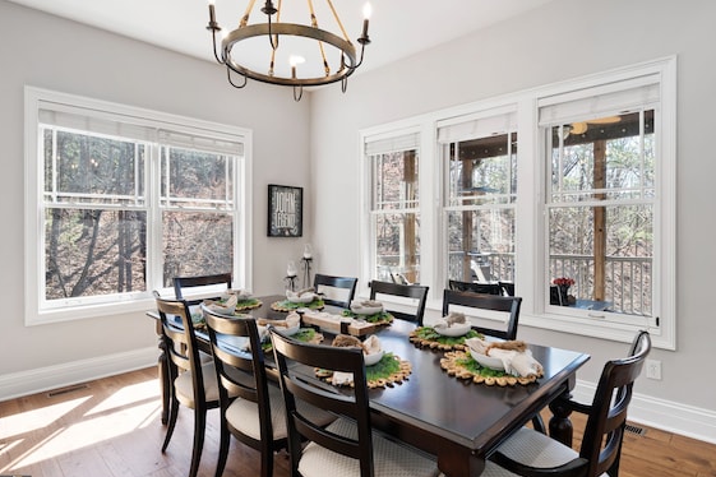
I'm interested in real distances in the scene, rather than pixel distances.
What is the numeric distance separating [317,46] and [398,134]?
46.7 inches

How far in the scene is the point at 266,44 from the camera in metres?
3.90

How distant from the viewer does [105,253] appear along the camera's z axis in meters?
3.84

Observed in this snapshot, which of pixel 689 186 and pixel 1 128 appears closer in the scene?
pixel 689 186

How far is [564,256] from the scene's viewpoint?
3325 mm

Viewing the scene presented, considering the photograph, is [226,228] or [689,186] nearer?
[689,186]

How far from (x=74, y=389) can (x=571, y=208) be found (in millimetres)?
4306

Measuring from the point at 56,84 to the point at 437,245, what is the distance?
3.62m

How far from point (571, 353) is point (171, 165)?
3906mm

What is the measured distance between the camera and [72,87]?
11.6ft

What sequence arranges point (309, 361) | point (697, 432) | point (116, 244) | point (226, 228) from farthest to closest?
1. point (226, 228)
2. point (116, 244)
3. point (697, 432)
4. point (309, 361)

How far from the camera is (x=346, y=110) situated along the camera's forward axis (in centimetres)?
485

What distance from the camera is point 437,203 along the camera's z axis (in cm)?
403

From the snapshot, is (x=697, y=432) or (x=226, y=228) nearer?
(x=697, y=432)

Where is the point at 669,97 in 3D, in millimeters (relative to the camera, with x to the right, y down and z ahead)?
(2062, -935, 2711)

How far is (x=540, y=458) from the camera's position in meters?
1.52

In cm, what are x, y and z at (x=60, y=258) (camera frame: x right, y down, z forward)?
(-259, 17, 361)

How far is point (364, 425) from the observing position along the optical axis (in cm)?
134

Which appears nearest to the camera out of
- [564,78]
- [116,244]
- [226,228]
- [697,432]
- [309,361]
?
[309,361]

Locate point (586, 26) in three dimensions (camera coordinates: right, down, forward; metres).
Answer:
(1.71, -1.59, 3.05)

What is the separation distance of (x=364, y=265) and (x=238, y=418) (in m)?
2.86

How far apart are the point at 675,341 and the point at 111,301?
4.53 m

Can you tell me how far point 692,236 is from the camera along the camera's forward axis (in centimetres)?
266
